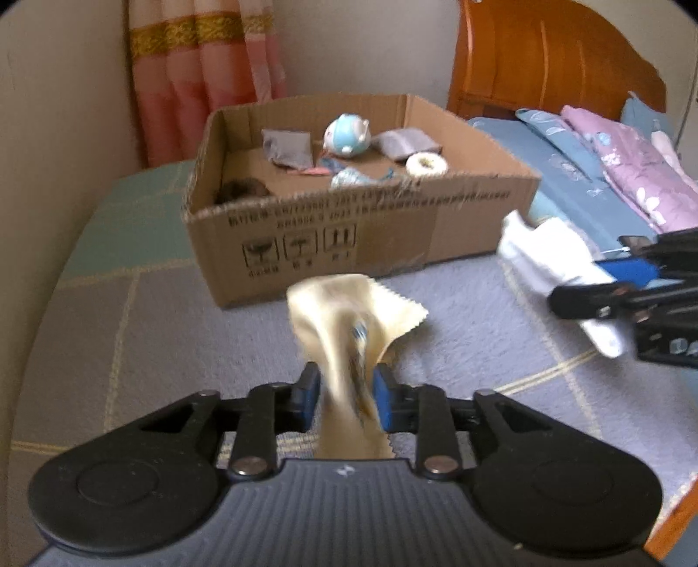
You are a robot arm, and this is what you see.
Point (338, 34) sits 79.8cm from the camera.
Point (255, 425) sits 7.6cm from the camera.
Point (371, 20) sits 77.9cm from the camera.
Point (493, 245) sits 25.1cm from the camera.
